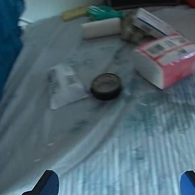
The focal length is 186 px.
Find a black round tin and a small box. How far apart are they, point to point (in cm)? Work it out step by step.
Black round tin: pixel (106, 86), depth ≈ 32.8 cm
Small box: pixel (150, 24), depth ≈ 36.8 cm
Gap in the image plane ≈ 18.0 cm
Depth gap = 36.8 − 32.8 = 4.0 cm
Distance = √(gap in the image plane² + depth gap²) = √(18.0² + 4.0²) = 18.4 cm
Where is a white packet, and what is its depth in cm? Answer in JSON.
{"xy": [64, 85], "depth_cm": 33.8}
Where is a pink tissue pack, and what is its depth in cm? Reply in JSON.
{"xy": [168, 59], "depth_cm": 29.4}
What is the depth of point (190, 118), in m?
0.29
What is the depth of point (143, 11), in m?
0.38
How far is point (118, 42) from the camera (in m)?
0.44
